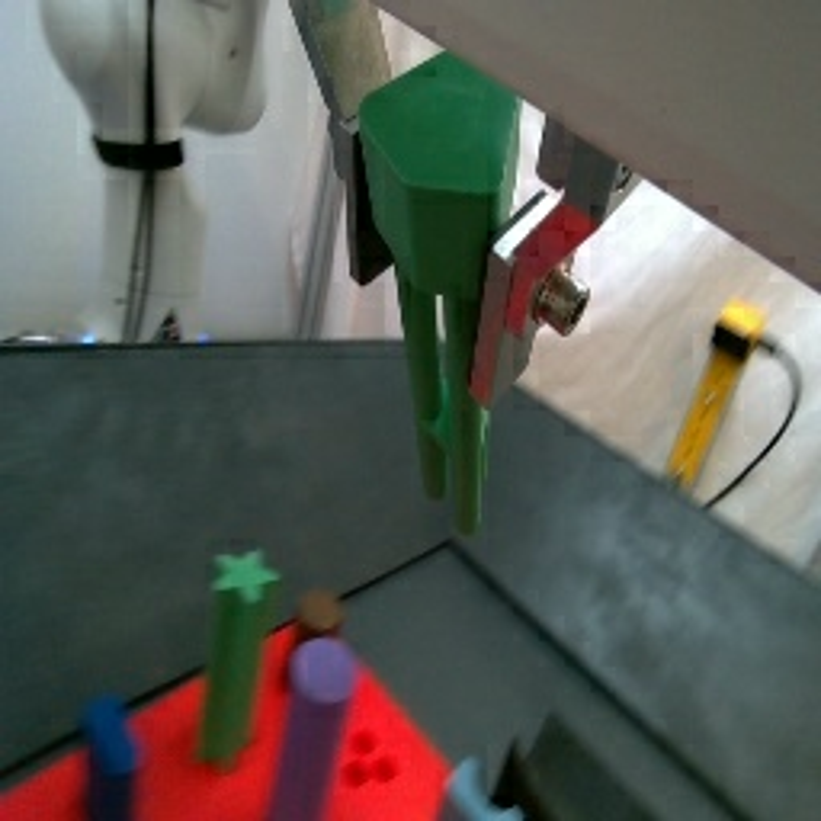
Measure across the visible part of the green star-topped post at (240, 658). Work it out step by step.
Physical size ~ 2.8 cm
Edge pixels: (210, 655), (258, 661)
Size in pixels = sqrt((258 - 210)**2 + (661 - 655)**2) = 48 px
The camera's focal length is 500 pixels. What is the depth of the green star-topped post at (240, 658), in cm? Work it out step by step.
Distance = focal length * physical size / size in pixels = 500 * 2.8 / 48 = 29.2 cm
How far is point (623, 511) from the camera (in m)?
0.615
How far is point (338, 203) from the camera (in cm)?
107.3
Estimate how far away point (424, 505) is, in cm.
63.9
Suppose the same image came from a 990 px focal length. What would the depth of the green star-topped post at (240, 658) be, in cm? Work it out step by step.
Distance = focal length * physical size / size in pixels = 990 * 2.8 / 48 = 57.8 cm
